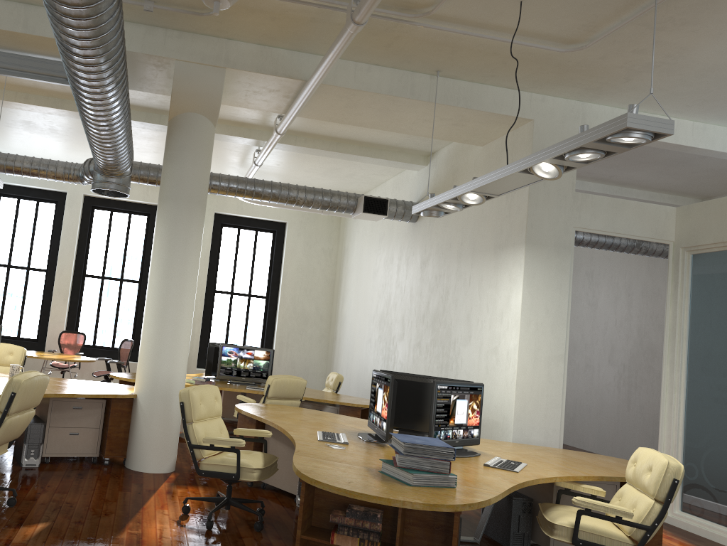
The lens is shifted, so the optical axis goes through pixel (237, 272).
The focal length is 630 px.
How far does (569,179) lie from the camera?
6.88 meters

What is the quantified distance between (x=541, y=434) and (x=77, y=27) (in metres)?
5.91

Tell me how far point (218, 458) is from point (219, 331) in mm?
16185

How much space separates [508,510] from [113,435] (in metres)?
3.71

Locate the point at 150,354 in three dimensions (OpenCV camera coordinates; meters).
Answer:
(-0.89, 0.83, 6.41)

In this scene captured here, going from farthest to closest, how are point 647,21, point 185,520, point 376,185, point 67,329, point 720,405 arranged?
point 67,329
point 376,185
point 720,405
point 647,21
point 185,520

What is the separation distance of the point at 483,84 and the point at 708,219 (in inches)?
107

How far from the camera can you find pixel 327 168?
35.5ft

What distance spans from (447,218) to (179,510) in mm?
5553

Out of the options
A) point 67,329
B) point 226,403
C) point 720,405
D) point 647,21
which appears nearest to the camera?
point 647,21

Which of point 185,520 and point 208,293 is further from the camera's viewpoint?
point 208,293

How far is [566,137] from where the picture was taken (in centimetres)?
691

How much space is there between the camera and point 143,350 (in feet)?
21.3

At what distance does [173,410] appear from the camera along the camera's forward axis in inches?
252

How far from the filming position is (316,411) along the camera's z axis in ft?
22.0

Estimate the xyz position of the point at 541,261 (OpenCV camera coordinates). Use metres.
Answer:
(3.26, -0.12, 6.75)

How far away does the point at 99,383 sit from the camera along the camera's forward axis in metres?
7.09

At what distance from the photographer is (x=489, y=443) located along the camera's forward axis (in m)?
5.75

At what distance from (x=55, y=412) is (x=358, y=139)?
18.6 ft

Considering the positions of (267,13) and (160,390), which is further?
(160,390)

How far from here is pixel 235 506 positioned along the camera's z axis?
4956mm

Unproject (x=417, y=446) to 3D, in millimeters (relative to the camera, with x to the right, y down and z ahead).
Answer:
(1041, 999, 3638)

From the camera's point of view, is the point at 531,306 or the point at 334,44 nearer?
the point at 334,44
